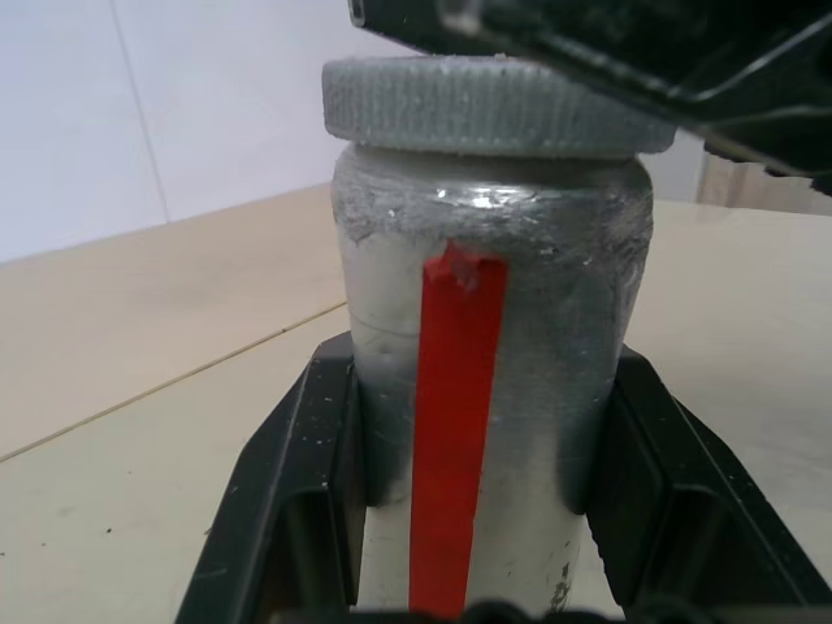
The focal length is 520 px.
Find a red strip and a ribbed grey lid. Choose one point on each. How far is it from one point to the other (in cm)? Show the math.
Red strip: pixel (434, 525), depth ≈ 7.0 cm
Ribbed grey lid: pixel (460, 104), depth ≈ 5.4 cm
Offset in the image plane ≈ 5.1 cm
Depth offset = 7.0 − 5.4 = 1.6 cm
Straight-line distance = √(offset in the image plane² + depth offset²) = √(5.1² + 1.6²) = 5.3 cm
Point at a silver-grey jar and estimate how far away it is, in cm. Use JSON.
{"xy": [495, 156], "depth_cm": 5.7}
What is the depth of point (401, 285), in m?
0.062
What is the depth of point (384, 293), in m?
0.064
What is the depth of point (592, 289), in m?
0.061
